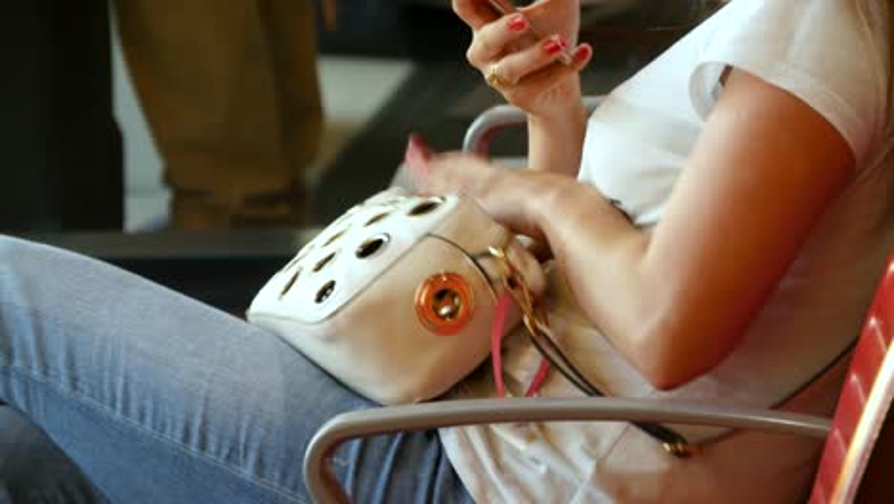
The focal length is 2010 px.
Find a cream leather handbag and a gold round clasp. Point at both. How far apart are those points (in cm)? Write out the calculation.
Cream leather handbag: pixel (398, 293), depth ≈ 157.7 cm
Gold round clasp: pixel (446, 304), depth ≈ 158.2 cm
Difference in the image plane ≈ 3.9 cm
Depth difference = 158.2 - 157.7 = 0.5 cm
Distance = √(difference in the image plane² + depth difference²) = √(3.9² + 0.5²) = 3.9 cm
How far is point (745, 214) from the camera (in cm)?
141.9
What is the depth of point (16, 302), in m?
1.720
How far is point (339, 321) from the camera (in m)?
1.574
